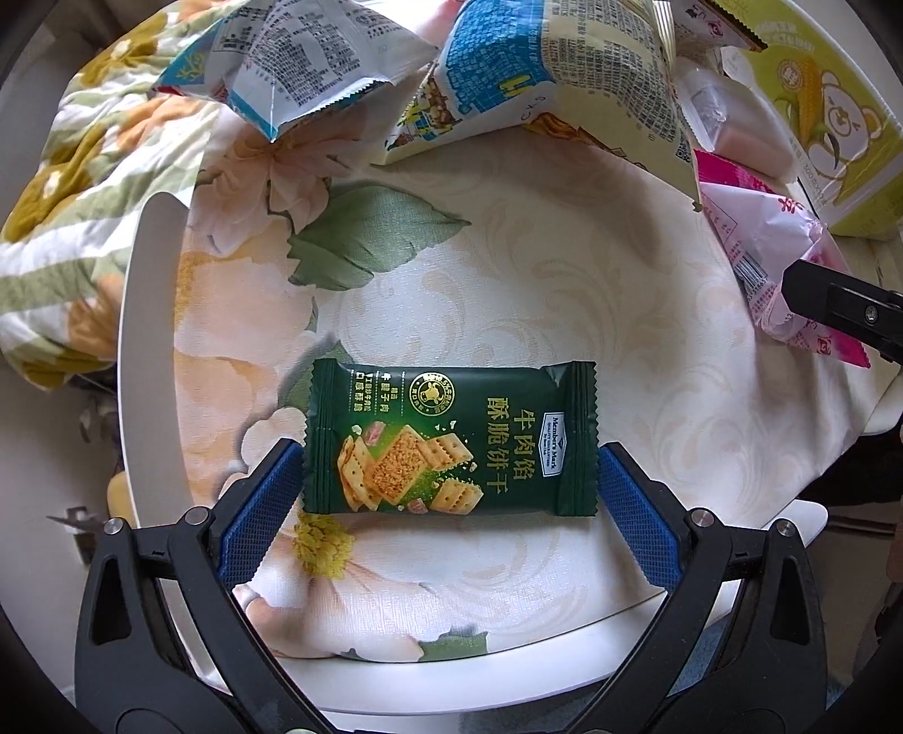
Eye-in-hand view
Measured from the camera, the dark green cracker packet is 10 cm away.
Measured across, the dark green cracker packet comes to 5 cm.
